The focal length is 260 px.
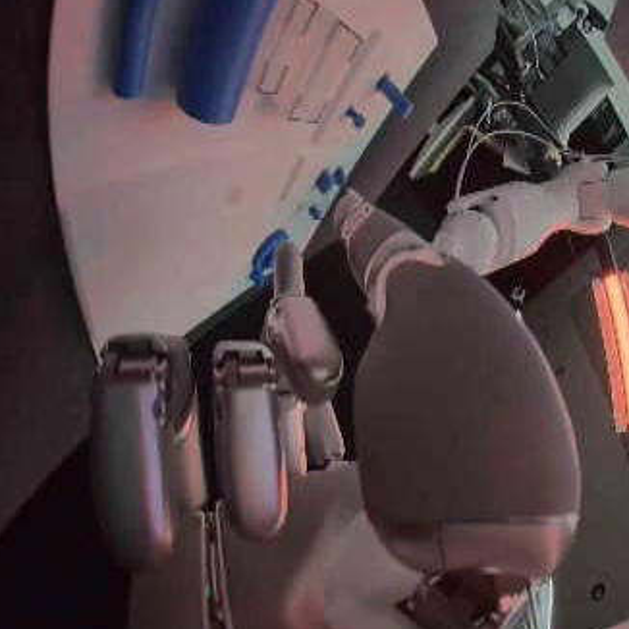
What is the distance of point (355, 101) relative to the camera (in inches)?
9.28

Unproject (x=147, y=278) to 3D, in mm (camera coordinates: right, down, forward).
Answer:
(-141, -24, 195)

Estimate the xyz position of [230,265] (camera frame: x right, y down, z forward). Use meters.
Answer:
(-0.103, -0.048, 0.310)

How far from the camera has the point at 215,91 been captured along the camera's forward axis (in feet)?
0.319

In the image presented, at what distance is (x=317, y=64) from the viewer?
146mm

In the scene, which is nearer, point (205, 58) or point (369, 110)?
point (205, 58)

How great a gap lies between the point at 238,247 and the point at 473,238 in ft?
1.049

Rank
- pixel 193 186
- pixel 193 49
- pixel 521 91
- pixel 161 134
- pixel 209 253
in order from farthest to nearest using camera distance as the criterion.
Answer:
1. pixel 521 91
2. pixel 209 253
3. pixel 193 186
4. pixel 161 134
5. pixel 193 49

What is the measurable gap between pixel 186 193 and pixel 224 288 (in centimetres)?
17.9

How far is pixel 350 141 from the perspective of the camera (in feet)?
1.009

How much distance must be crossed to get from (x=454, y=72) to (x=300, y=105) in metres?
0.435

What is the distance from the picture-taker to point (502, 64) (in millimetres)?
469

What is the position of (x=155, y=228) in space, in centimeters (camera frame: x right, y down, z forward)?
(-11.5, -4.9, 16.6)

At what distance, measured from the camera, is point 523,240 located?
32.0cm

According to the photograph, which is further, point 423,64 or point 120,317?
point 423,64

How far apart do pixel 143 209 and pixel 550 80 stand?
170.1cm

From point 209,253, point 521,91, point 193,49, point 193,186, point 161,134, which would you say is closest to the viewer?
point 193,49

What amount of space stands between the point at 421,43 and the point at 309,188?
0.206m

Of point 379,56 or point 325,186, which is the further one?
point 325,186

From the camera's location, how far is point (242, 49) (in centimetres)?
8.8

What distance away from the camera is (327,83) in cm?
16.6

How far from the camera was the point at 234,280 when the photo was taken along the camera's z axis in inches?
13.96

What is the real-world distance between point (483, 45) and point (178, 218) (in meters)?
0.633
